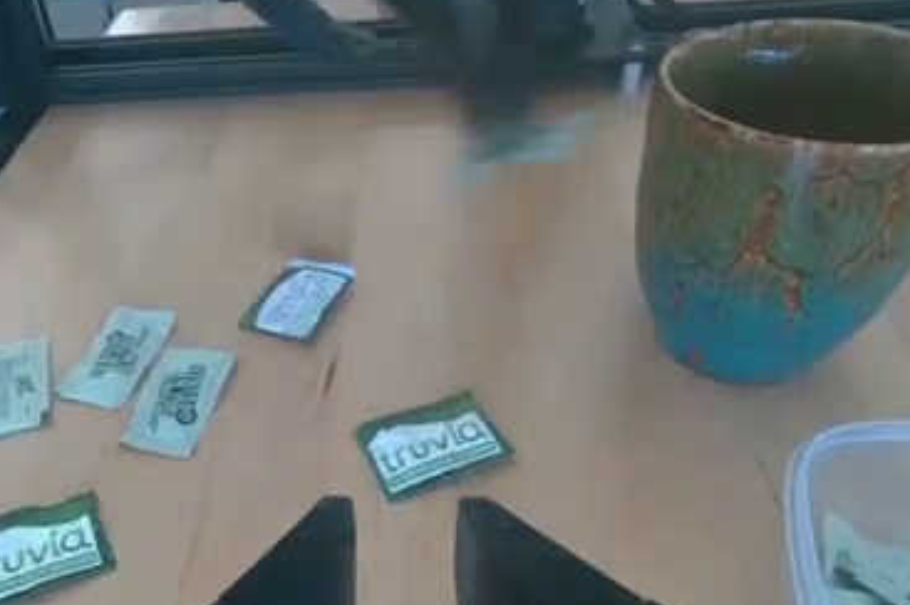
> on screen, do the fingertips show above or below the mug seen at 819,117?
In the image, the fingertips are below the mug seen at 819,117.
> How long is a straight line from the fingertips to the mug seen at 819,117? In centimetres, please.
Looks like 28.6 centimetres.
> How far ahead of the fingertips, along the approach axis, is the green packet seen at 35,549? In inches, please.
Still 6.2 inches.
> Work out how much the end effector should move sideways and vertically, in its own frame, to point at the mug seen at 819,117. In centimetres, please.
Move the gripper 17.0 centimetres right and 5.4 centimetres up.
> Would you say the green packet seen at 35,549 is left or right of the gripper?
From what I can see, left.
